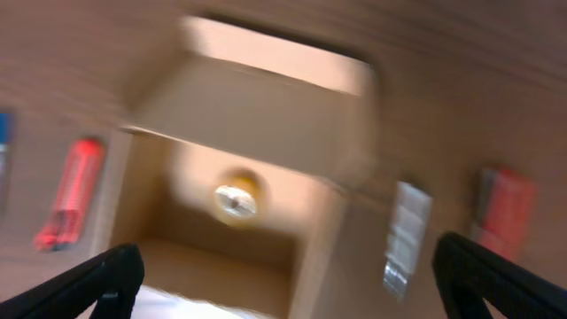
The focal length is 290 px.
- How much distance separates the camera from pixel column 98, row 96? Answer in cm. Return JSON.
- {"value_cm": 34.2}
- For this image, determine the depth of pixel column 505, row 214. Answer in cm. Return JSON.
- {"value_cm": 33.9}
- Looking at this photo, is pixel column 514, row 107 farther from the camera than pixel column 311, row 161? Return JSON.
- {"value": true}
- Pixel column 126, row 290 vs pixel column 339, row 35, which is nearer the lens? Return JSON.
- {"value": "pixel column 126, row 290"}
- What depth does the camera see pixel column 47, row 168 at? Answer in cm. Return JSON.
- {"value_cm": 35.1}
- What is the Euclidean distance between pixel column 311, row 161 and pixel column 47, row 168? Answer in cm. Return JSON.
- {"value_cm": 33.0}
